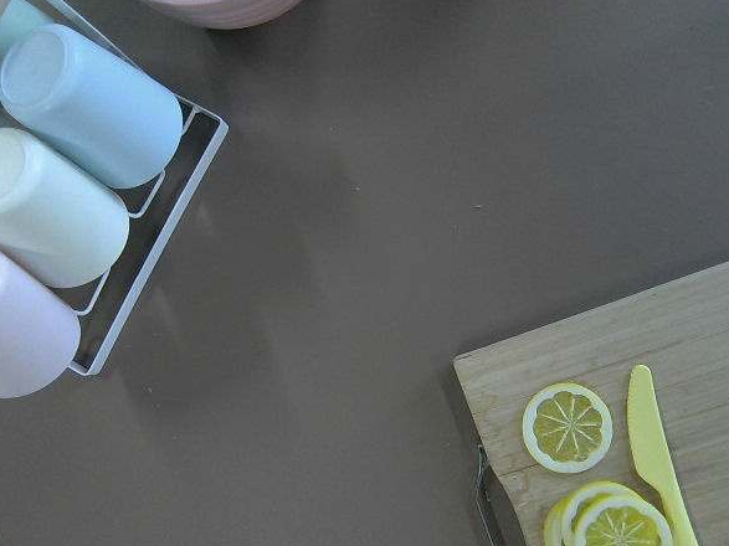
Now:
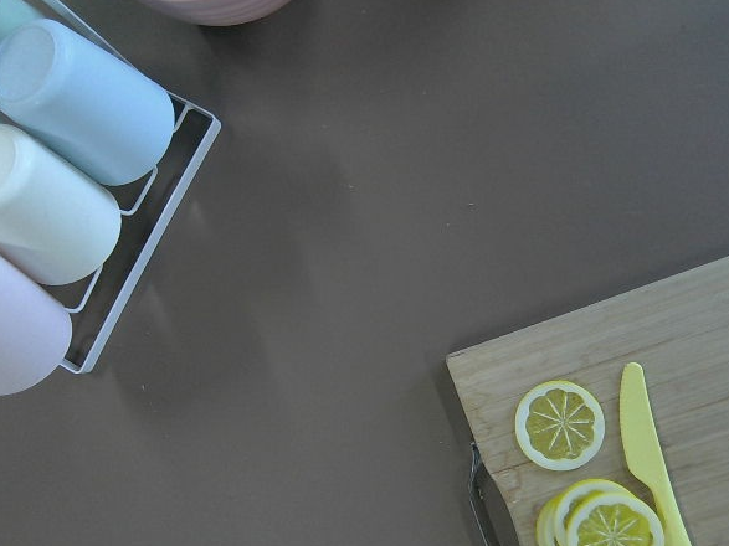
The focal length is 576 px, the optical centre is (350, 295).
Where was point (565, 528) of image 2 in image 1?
[573, 530]
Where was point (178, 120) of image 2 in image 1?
[185, 123]
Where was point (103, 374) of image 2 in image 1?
[111, 375]
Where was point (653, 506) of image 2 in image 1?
[661, 509]
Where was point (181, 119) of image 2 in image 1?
[189, 122]
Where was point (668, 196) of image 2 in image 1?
[676, 198]
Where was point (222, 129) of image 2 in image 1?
[230, 132]
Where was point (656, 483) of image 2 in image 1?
[664, 486]
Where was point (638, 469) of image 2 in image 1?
[646, 472]
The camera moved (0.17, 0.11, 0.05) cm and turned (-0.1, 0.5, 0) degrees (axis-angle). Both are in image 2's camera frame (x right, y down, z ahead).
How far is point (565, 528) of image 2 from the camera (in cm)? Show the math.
In image 1: (573, 530)
Lens distortion: small
Corrected for the turn = (573, 530) rotated by (0.1, -0.5, 0) degrees = (567, 528)
Disparity in x = 567 - 565 = 2 px, too small to triangulate
Estimated depth: about 36.4 cm
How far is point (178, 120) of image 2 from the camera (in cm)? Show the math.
In image 1: (185, 123)
Lens distortion: small
Corrected for the turn = (185, 123) rotated by (0.1, -0.5, 0) degrees = (179, 121)
Disparity in x = 179 - 178 = 1 px, too small to triangulate
Estimated depth: about 45.3 cm
